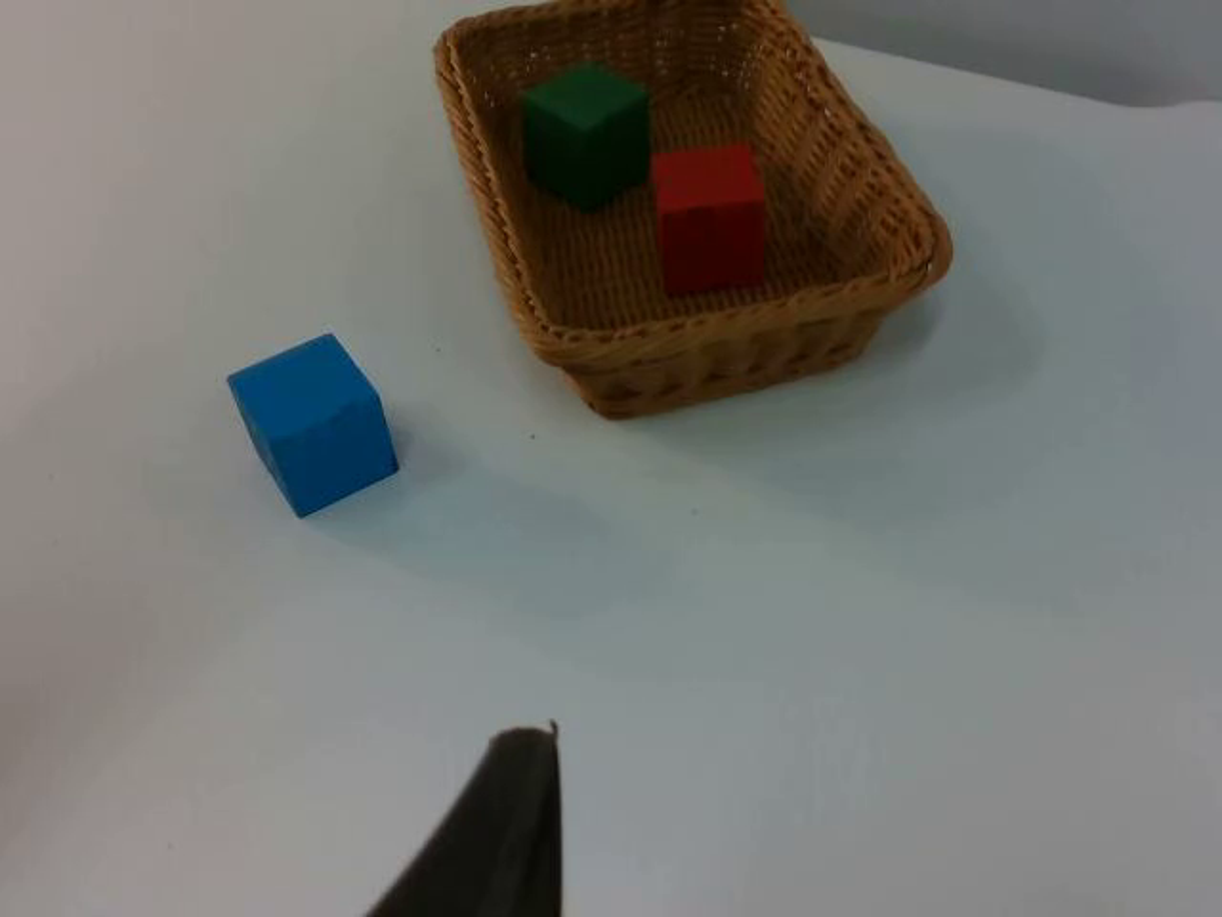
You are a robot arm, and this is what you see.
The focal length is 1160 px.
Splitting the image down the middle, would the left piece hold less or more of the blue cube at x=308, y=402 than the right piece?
more
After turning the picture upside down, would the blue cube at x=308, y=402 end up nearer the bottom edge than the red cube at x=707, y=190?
no
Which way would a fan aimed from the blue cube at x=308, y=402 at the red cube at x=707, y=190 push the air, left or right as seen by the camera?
right
